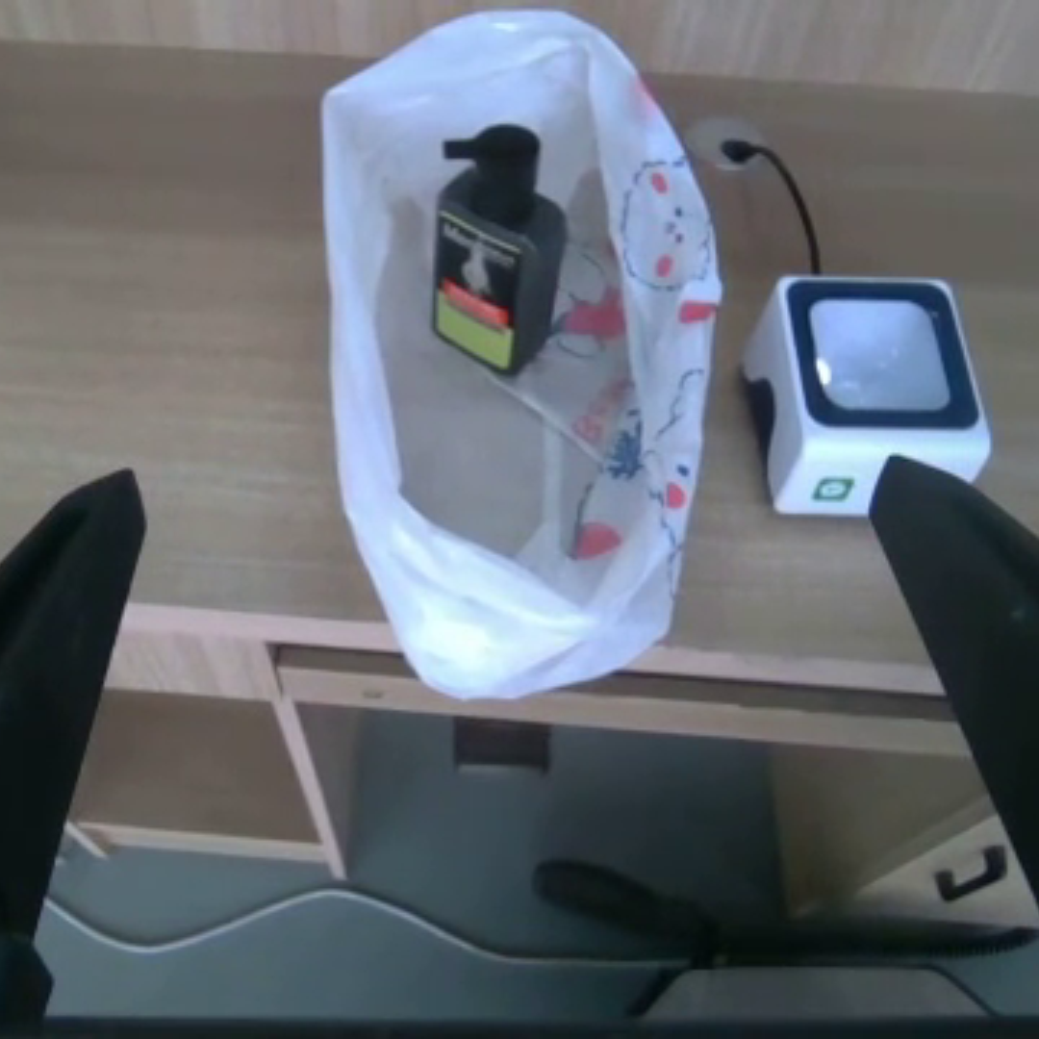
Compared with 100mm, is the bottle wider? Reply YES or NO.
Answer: NO
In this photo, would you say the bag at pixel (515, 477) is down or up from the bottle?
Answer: down
